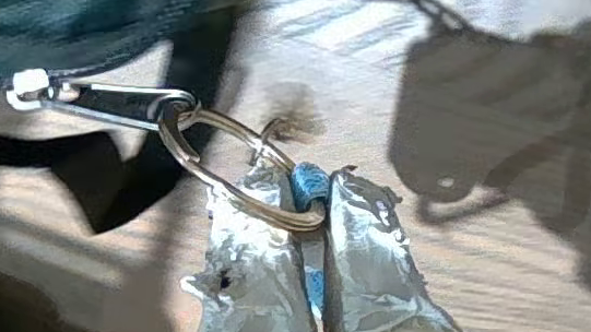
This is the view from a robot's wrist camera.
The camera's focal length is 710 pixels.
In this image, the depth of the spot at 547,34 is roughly 27.9 cm.
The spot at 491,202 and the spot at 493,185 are 0.8 cm apart.
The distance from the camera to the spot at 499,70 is 28.8 cm.
